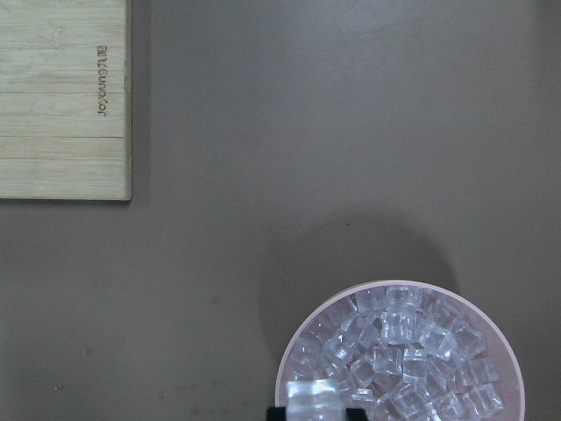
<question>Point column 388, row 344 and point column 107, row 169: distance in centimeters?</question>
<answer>I'd say 32.3cm.</answer>
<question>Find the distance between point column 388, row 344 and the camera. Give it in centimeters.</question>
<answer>The depth is 35.9cm.</answer>
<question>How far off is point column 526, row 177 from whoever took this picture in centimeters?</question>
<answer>Looks like 40.3cm.</answer>
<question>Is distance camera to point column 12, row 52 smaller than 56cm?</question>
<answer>Yes.</answer>
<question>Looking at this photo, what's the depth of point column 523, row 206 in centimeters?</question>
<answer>40.4cm from the camera.</answer>
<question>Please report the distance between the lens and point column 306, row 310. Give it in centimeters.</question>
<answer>The depth is 42.4cm.</answer>
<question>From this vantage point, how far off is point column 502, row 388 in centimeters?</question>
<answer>Roughly 33.4cm.</answer>
